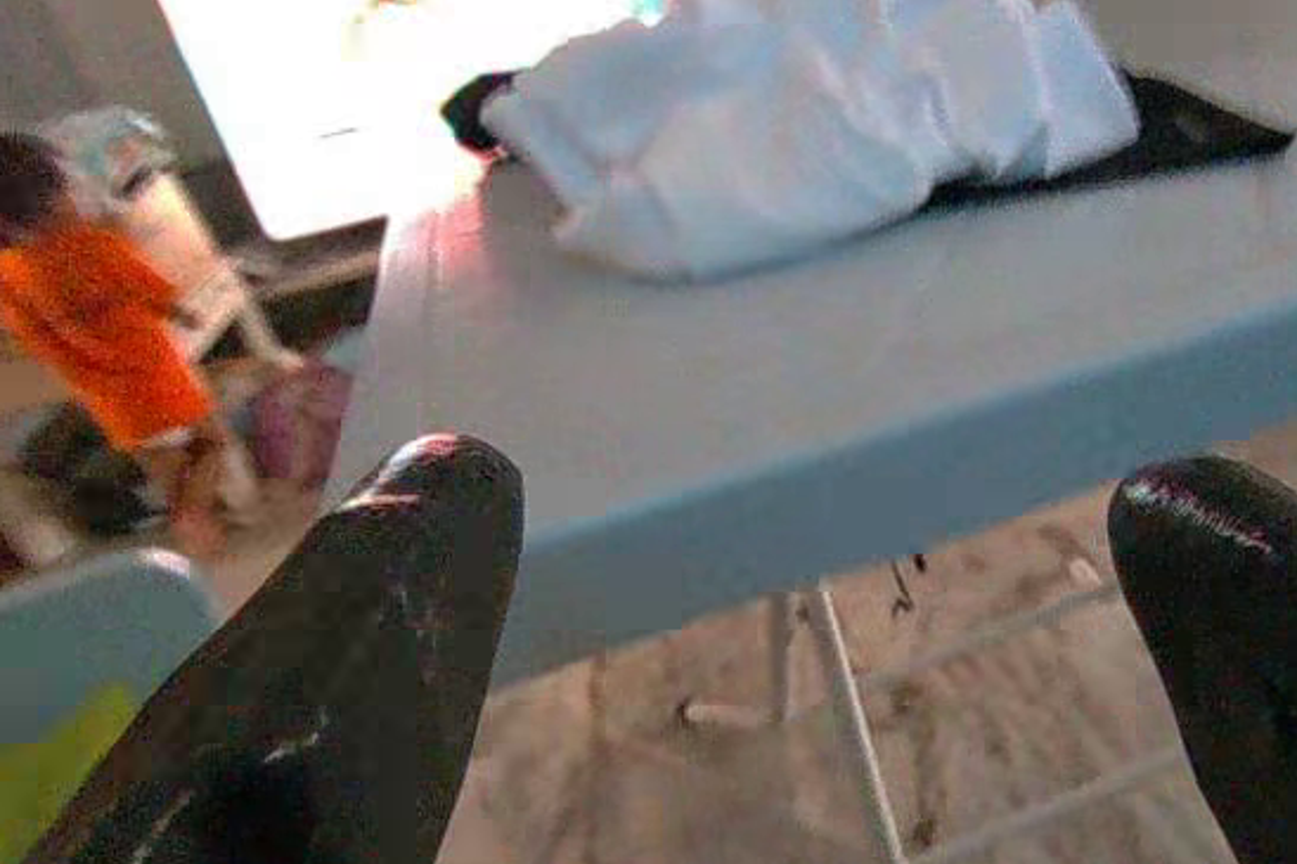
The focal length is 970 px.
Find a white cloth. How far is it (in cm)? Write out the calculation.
Pixel: (855, 55)
Opposite edges: (532, 163), (1033, 5)
Size in the image = √((1033 − 532)² + (163 − 5)²) = 525 px
Physical size ≈ 20.1 cm
Distance = focal length × physical size ÷ size in the image = 970 × 20.1 ÷ 525 = 37.1 cm
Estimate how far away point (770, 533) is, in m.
0.227
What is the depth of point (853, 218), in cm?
31.9
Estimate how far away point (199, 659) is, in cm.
6.2
